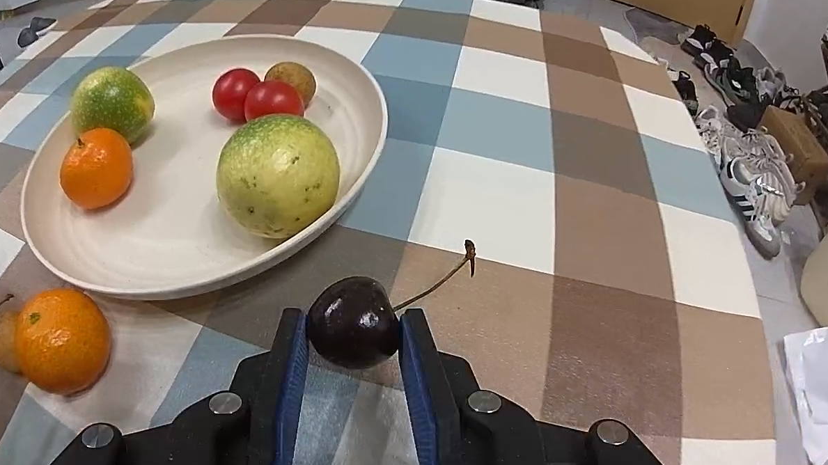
versus the red tomato at pixel x=228, y=93, the green fruit at pixel x=279, y=166 in camera depth: closer
the on-screen vertical direction for getting the white plate at pixel x=166, y=241 to the red tomato at pixel x=228, y=93 is up
Measured along the camera's axes, the move that sends the red tomato at pixel x=228, y=93 to where the small brown fruit at pixel x=287, y=71 is comes to 3 cm right, 1 cm up and 1 cm forward.
The vertical direction in the picture that takes the green fruit at pixel x=279, y=166 to the white plate at pixel x=166, y=241 is down.
